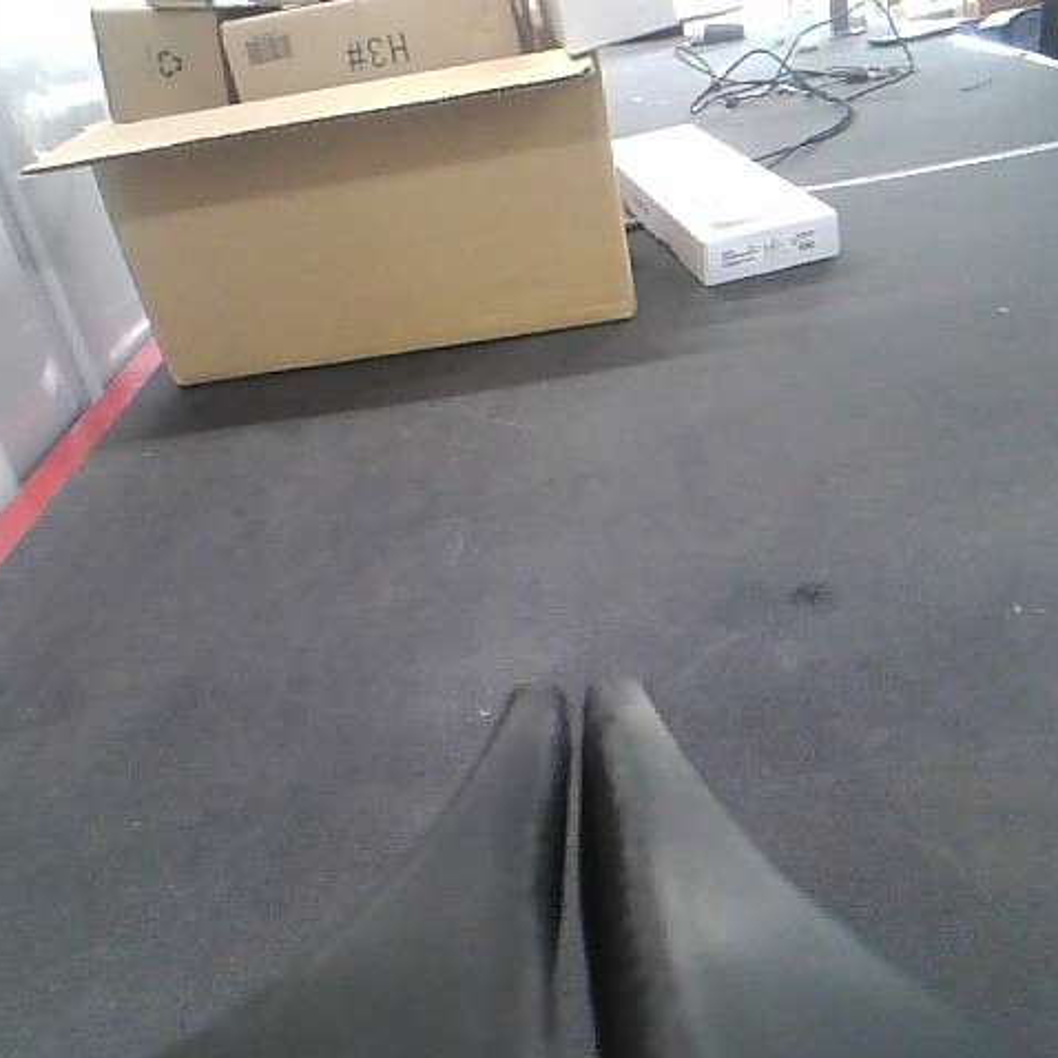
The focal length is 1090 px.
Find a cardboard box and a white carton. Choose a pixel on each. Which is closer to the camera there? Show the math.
Cardboard box: at (437, 209), depth ≈ 97.4 cm
White carton: at (731, 220), depth ≈ 110.4 cm
Comparison: 97.4 < 110.4
Closer: cardboard box
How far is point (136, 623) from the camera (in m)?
0.692
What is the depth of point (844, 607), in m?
0.581
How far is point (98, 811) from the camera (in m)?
0.541
